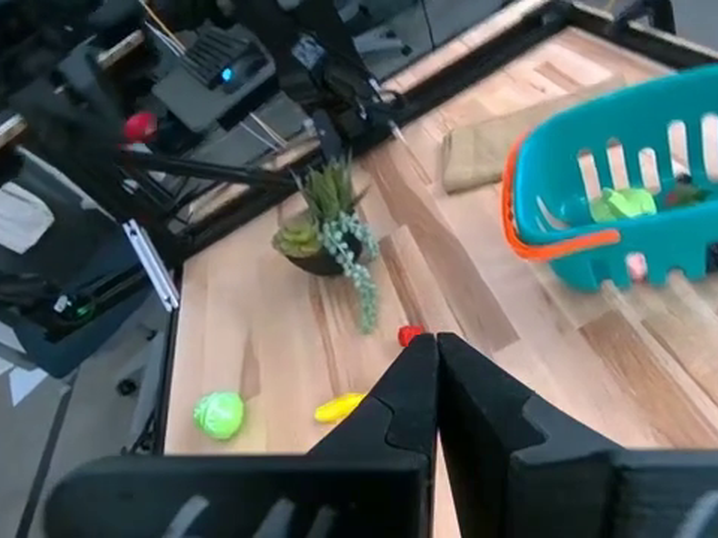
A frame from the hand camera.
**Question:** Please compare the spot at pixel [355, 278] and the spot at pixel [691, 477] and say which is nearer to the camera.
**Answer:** The spot at pixel [691, 477].

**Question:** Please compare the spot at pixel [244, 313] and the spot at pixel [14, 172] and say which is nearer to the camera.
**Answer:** The spot at pixel [14, 172].

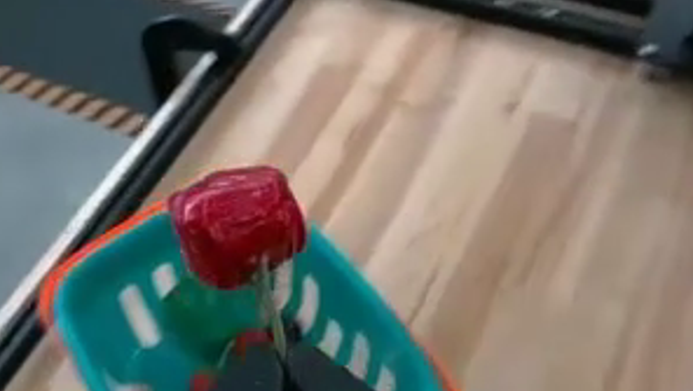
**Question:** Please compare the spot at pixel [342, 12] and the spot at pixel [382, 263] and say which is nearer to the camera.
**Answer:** The spot at pixel [382, 263].

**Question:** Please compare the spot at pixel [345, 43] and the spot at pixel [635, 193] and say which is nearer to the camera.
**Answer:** The spot at pixel [635, 193].

